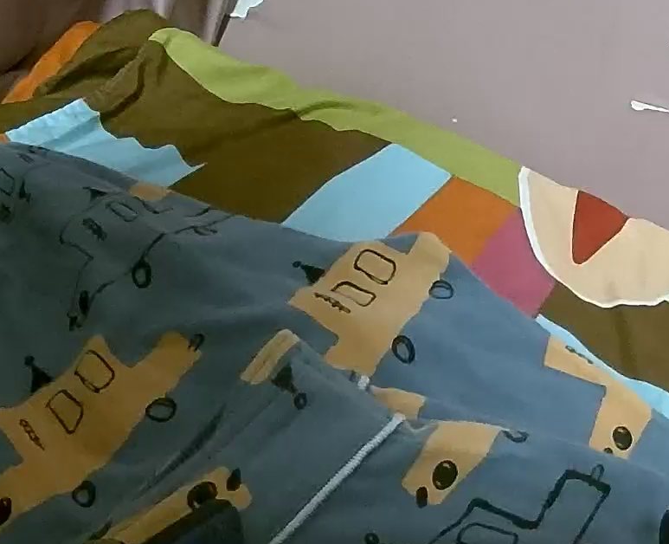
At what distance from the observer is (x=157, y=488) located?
0.17 m

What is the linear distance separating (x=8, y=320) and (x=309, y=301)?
112 mm

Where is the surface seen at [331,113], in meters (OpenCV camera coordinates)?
(-0.003, -0.095, 0.384)

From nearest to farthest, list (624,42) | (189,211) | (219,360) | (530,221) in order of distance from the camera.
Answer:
(219,360) → (189,211) → (530,221) → (624,42)

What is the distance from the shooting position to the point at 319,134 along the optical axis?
0.36 metres

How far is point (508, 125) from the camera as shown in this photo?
412 millimetres

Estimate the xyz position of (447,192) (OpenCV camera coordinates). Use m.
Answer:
(0.056, -0.040, 0.322)

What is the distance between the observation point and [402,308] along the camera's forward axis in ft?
0.77

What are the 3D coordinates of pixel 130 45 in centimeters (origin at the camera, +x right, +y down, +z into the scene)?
(-14.6, -15.9, 42.0)

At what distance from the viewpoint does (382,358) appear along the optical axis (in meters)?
0.22

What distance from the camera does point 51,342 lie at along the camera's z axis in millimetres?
208

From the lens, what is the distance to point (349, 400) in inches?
7.57

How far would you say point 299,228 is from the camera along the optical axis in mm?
290

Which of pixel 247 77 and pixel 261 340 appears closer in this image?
pixel 261 340

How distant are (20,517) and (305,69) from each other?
0.39 meters

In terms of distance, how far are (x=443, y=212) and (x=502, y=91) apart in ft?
0.47

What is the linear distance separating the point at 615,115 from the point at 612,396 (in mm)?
236

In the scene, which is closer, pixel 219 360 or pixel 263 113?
pixel 219 360

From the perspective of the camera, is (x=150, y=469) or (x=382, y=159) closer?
(x=150, y=469)

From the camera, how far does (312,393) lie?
0.640ft

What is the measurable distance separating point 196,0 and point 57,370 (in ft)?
1.19

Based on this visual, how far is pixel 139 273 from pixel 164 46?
9.83 inches

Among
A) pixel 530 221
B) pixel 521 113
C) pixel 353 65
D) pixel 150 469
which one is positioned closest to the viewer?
pixel 150 469
